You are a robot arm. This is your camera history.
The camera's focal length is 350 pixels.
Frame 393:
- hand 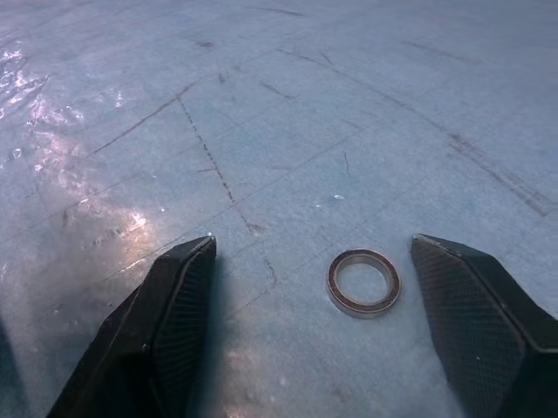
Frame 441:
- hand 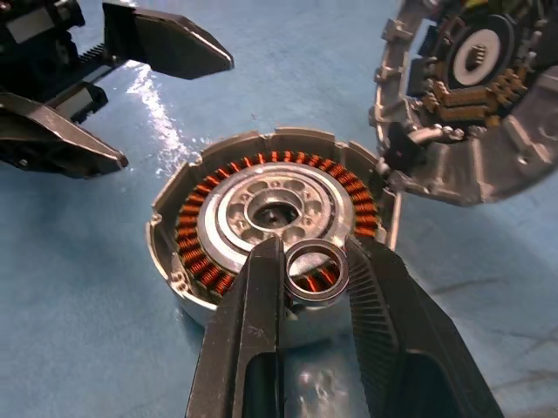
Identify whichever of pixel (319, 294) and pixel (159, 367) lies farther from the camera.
Pixel (159, 367) is more distant.
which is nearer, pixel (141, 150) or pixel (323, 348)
pixel (323, 348)
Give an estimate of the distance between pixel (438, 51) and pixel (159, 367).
Estimated: 6.0 inches.
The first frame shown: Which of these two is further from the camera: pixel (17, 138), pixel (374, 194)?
Pixel (17, 138) is further.
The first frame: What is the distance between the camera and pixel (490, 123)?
Pixel (490, 123) sits about 5.8 inches away.
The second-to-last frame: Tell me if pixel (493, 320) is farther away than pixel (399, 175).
No.
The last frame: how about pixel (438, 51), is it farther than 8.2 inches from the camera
No.
